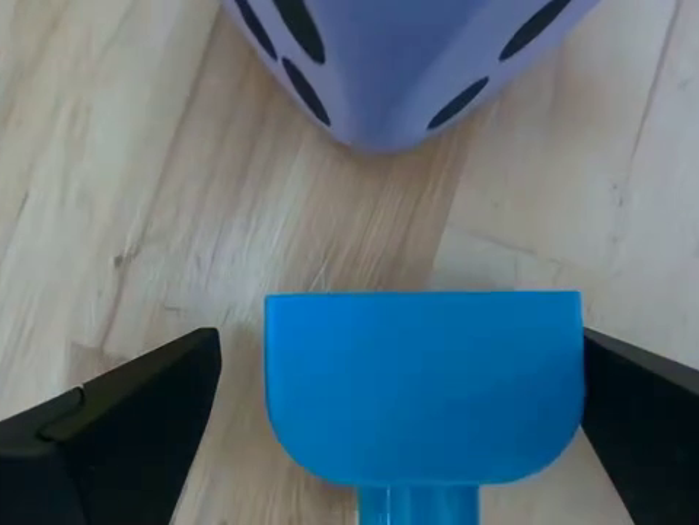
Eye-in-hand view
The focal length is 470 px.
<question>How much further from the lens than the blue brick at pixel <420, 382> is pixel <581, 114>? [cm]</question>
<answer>4.1</answer>
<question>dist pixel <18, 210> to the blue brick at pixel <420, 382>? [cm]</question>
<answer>11.4</answer>
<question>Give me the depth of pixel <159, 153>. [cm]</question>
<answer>12.7</answer>
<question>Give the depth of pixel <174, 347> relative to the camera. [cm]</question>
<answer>9.2</answer>
